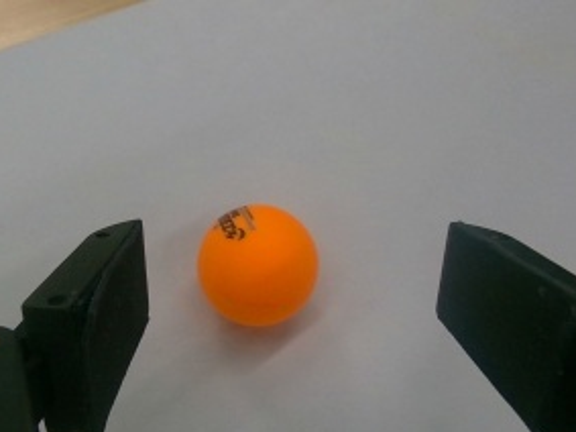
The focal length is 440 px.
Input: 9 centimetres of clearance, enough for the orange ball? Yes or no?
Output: yes
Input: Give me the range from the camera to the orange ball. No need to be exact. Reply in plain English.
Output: Close to 13 centimetres.
